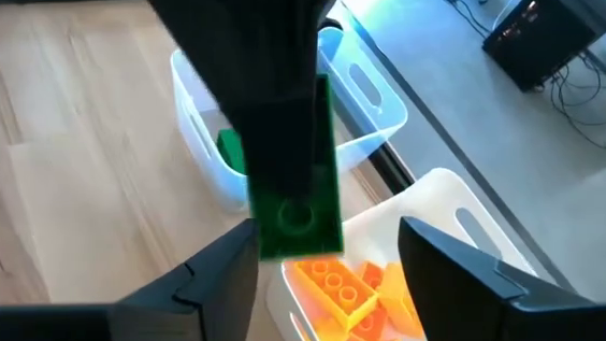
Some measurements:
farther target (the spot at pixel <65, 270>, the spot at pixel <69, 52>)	The spot at pixel <69, 52>
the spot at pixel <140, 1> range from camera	42.1 cm
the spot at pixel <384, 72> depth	192.9 cm
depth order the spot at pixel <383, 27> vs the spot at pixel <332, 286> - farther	The spot at pixel <383, 27>
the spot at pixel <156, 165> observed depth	31.8 cm
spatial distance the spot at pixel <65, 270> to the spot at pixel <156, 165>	11.0 cm
